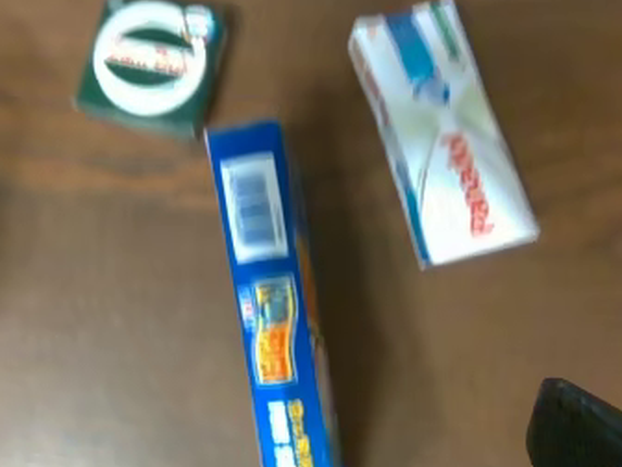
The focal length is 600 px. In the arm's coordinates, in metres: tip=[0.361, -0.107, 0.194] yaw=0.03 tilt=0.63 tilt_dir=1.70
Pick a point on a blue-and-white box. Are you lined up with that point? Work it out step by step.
Blue-and-white box: at (274, 317)
Where the gripper would land if lowered straight down: (257, 372)
Gap right in the image ≈ 0.007 m
Gap up in the image ≈ 0.018 m
Image right, in the arm's axes = (cos(yaw), sin(yaw)) = (cos(0.03), sin(0.03)) = (1.000, 0.030)
Image up, in the arm's axes = (-sin(yaw), cos(yaw)) = (-0.030, 1.000)
Move = gap right · image right + gap up · image up = 0.007 · (1.000, 0.030) + 0.018 · (-0.030, 1.000) = (0.006, 0.018) m
Goal = tip + move = (0.361, -0.107) + (0.006, 0.018) = (0.367, -0.089) m
Distance to move = √(0.006² + 0.018²) = 0.019 m
Lined up (within 0.02 m)? 0.019 < 0.02, so yes
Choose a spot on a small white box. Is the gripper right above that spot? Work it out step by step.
Small white box: at (445, 134)
Where the gripper would land if lowered straight down: (257, 372)
Gap right in the image ≈ 0.085 m
Gap up in the image ≈ 0.101 m
Image right, in the arm's axes = (cos(yaw), sin(yaw)) = (cos(0.03), sin(0.03)) = (1.000, 0.030)
Image up, in the arm's axes = (-sin(yaw), cos(yaw)) = (-0.030, 1.000)
Move = gap right · image right + gap up · image up = 0.085 · (1.000, 0.030) + 0.101 · (-0.030, 1.000) = (0.082, 0.104) m
Goal = tip + move = (0.361, -0.107) + (0.082, 0.104) = (0.443, -0.003) m
Distance to move = √(0.082² + 0.104²) = 0.132 m
Lined up (within 0.02 m)? 0.132 ≥ 0.02, so no
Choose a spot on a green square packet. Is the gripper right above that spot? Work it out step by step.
Green square packet: at (149, 58)
Where the gripper would land if lowered straight down: (257, 372)
Gap right in the image ≈ -0.057 m
Gap up in the image ≈ 0.147 m
Image right, in the arm's axes = (cos(yaw), sin(yaw)) = (cos(0.03), sin(0.03)) = (1.000, 0.030)
Image up, in the arm's axes = (-sin(yaw), cos(yaw)) = (-0.030, 1.000)
Move = gap right · image right + gap up · image up = -0.057 · (1.000, 0.030) + 0.147 · (-0.030, 1.000) = (-0.061, 0.145) m
Goal = tip + move = (0.361, -0.107) + (-0.061, 0.145) = (0.300, 0.038) m
Distance to move = √((-0.061)² + 0.145²) = 0.157 m
Lined up (within 0.02 m)? 0.157 ≥ 0.02, so no
